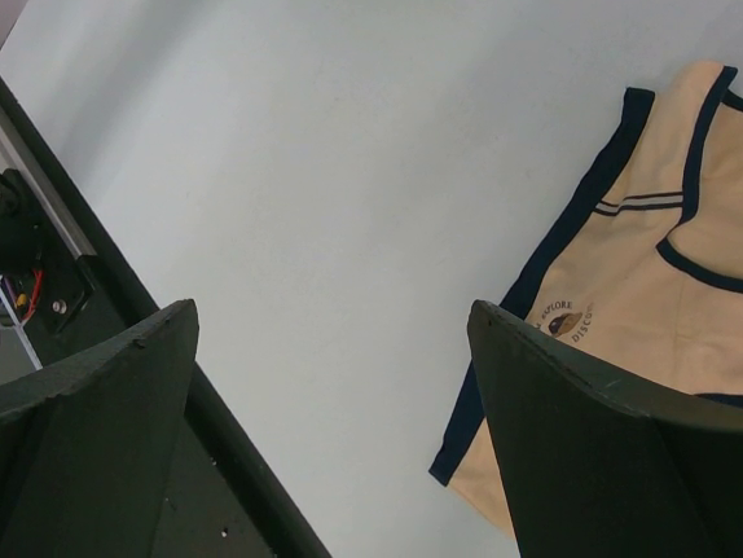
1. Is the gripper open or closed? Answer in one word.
Open
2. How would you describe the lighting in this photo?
The lighting is soft and fairly even, with only faint shadows on the pale surface.
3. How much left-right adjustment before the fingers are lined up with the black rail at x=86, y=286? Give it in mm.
left: 251 mm
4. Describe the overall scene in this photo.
Two dark gripper fingers reach in over a plain pale surface. A peach-coloured piece of clothing with navy trim lies on the right, partly hidden behind one finger. A black rail runs diagonally along the left side, with some wiring and hardware beyond it.
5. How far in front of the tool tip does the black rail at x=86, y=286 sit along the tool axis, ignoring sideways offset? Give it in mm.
209 mm
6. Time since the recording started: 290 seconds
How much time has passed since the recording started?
290 seconds
